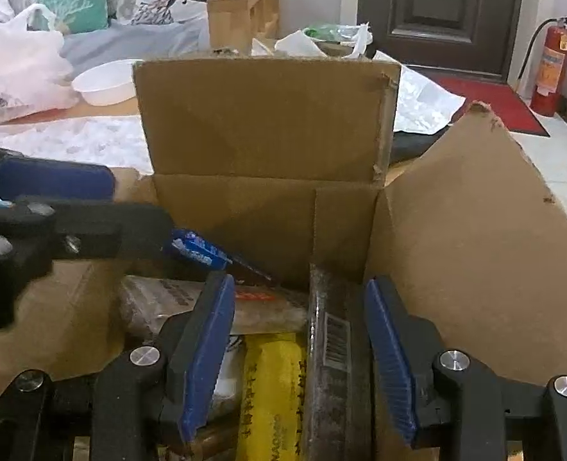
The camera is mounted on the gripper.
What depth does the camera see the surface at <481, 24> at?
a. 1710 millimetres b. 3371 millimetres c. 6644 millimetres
a. 1710 millimetres

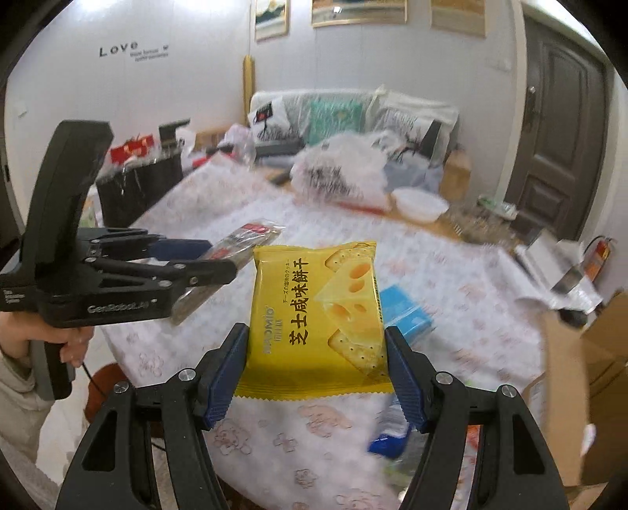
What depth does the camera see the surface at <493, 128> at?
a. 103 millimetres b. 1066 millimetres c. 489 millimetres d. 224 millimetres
b. 1066 millimetres

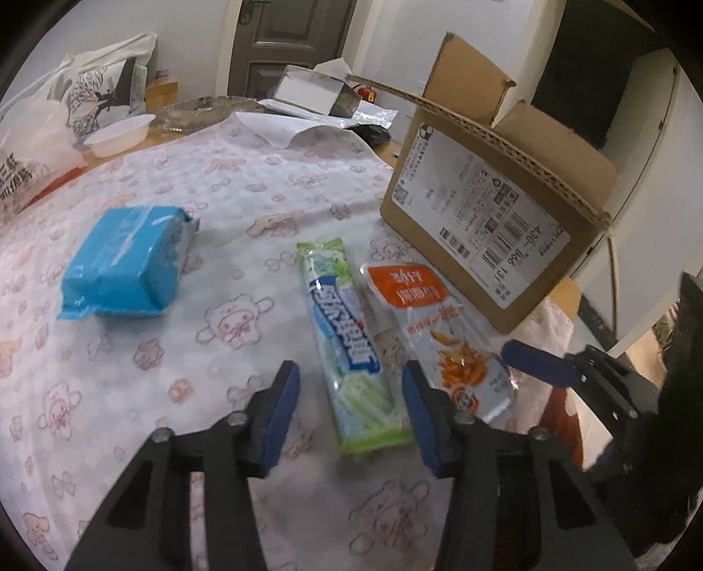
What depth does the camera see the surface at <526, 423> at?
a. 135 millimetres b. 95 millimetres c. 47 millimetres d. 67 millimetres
a. 135 millimetres

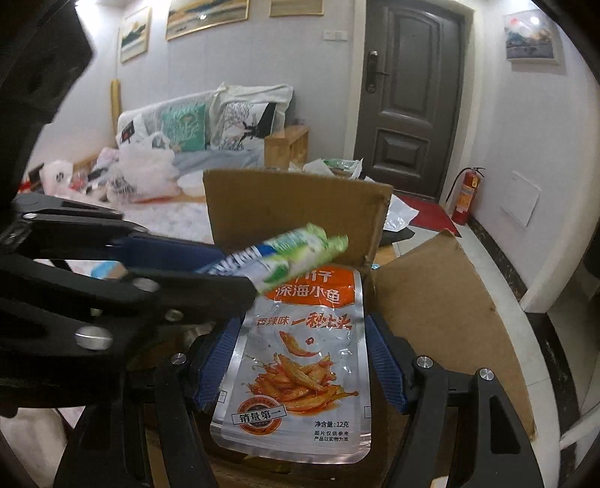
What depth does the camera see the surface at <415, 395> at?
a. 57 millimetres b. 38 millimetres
a. 57 millimetres

